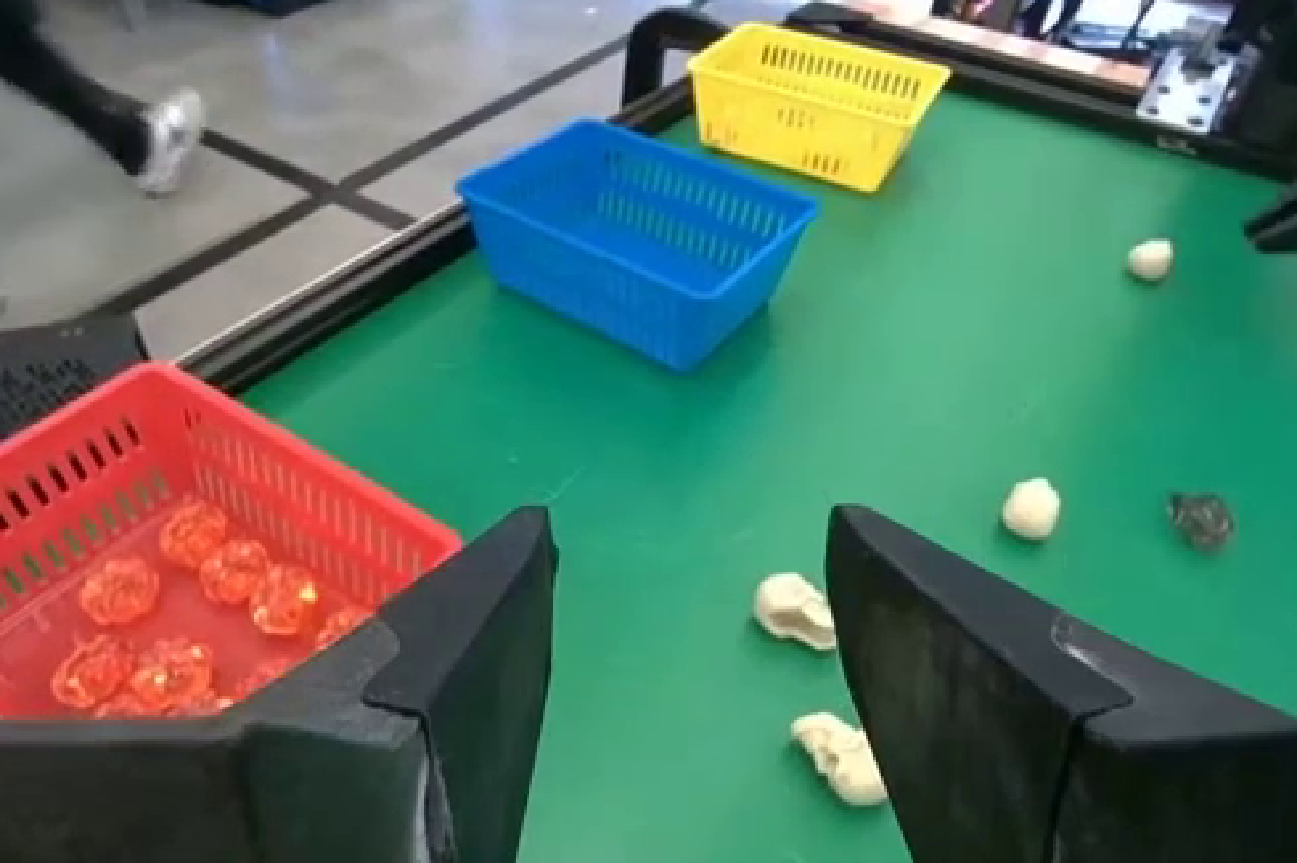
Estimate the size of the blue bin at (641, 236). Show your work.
Physical span ≈ 16.2 cm
Edges: (498, 164), (769, 297)
Span in the image = √((769 - 498)² + (297 - 164)²) = 302 px
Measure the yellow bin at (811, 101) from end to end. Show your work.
Physical span ≈ 14.7 cm
Edges: (692, 76), (913, 131)
Span in the image = √((913 - 692)² + (131 - 76)²) = 228 px
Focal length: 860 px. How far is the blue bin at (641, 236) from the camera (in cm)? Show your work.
Depth = focal length × physical span / span in the image = 860 × 16.2 / 302 = 46.1 cm
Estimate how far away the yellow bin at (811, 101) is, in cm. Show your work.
Depth = focal length × physical span / span in the image = 860 × 14.7 / 228 = 55.4 cm
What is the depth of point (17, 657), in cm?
26.9
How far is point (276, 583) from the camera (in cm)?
27.2
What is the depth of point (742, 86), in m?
0.56
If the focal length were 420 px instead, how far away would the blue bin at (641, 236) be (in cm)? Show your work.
Depth = focal length × physical span / span in the image = 420 × 16.2 / 302 = 22.5 cm
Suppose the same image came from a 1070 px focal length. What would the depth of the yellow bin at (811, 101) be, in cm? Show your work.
Depth = focal length × physical span / span in the image = 1070 × 14.7 / 228 = 69.0 cm
